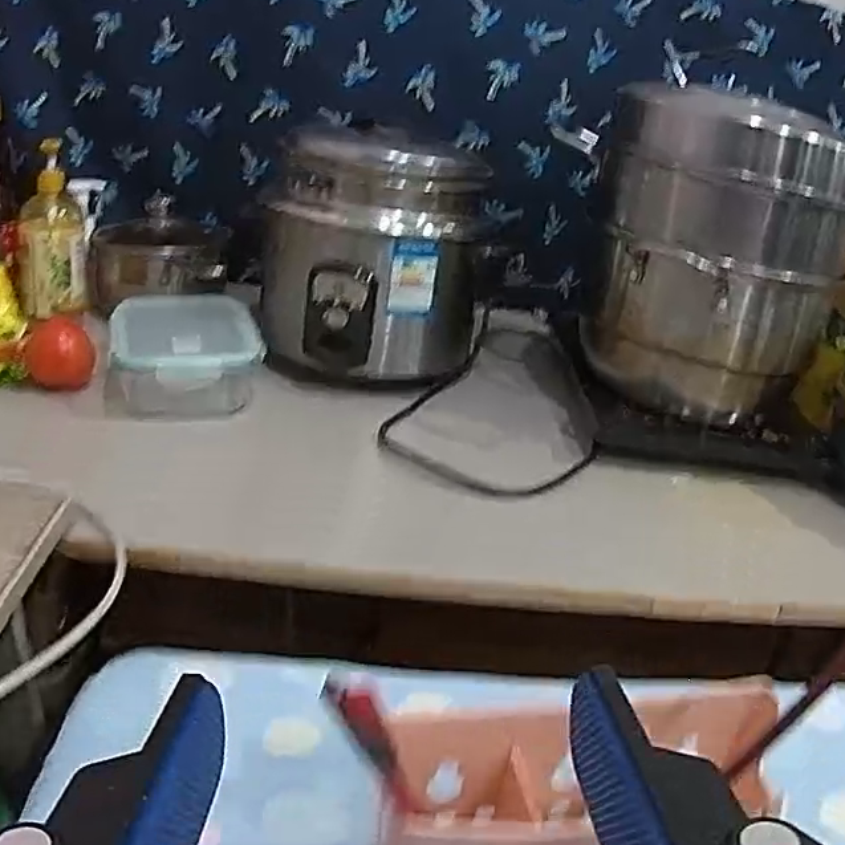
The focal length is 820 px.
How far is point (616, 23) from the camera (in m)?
0.903
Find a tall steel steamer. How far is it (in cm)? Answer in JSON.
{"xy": [723, 250], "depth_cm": 68.9}
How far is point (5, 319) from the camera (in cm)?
80.8
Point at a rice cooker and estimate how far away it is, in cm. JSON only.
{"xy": [372, 276], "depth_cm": 78.4}
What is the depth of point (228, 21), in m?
0.925
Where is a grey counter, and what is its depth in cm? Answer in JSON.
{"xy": [524, 528], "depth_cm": 66.3}
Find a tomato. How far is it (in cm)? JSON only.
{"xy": [60, 352], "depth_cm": 77.0}
